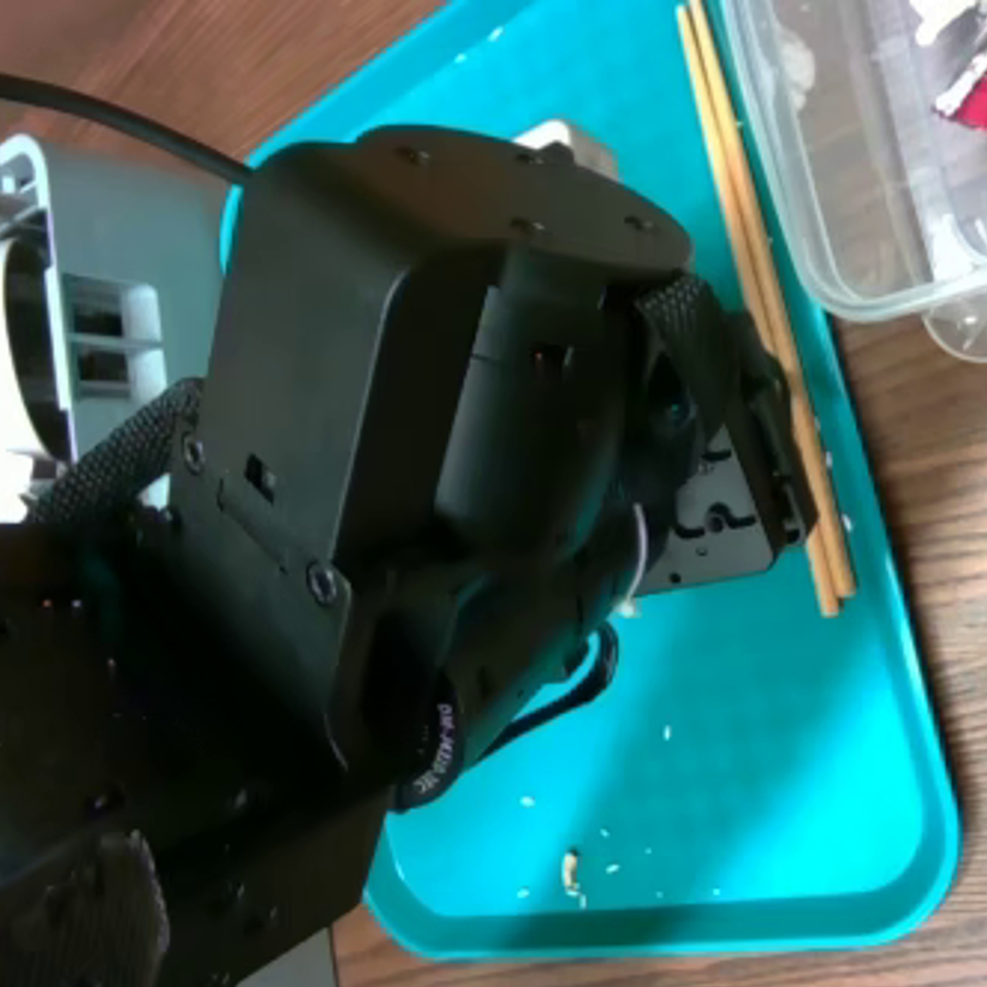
- What side-to-side motion aligns the claw with the wooden chopstick at <833, 569>?
- 0.076 meters right
- Estimate how much forward motion is left before the fingertips draw even with the wooden chopstick at <833, 569>.
- roughly 0.238 meters
